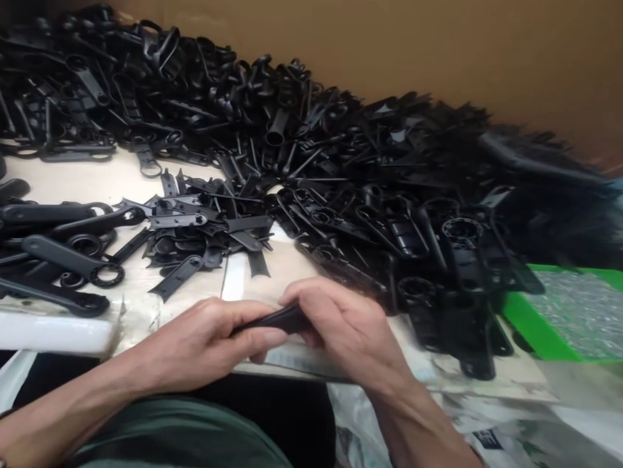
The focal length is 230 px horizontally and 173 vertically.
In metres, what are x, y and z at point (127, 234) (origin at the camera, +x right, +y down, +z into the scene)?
(-0.212, 0.001, 0.221)

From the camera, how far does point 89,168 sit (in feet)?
0.83

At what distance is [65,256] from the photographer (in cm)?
14.3

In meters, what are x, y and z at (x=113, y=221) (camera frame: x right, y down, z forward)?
(-0.207, -0.018, 0.195)

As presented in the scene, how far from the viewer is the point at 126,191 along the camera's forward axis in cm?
25.9

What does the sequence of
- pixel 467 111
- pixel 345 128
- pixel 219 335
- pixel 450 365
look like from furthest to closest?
pixel 467 111, pixel 345 128, pixel 450 365, pixel 219 335

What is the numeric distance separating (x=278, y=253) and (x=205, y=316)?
0.17m

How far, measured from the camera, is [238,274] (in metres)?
0.26

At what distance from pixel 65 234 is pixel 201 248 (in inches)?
5.44

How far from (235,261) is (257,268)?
0.03 meters

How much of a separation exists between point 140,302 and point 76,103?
0.38 meters

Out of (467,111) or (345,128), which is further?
(467,111)

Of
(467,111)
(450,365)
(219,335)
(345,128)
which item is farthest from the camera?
(467,111)

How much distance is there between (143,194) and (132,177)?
0.187 feet

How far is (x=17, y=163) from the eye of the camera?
0.20 m

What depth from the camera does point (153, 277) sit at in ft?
0.67

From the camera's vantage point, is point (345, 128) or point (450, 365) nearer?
point (450, 365)

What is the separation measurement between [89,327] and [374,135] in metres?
0.57

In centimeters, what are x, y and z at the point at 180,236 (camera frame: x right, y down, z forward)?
(-14.1, 0.4, 22.9)

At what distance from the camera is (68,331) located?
125 millimetres

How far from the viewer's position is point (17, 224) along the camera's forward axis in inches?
5.05

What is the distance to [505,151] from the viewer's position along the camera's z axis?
515 mm
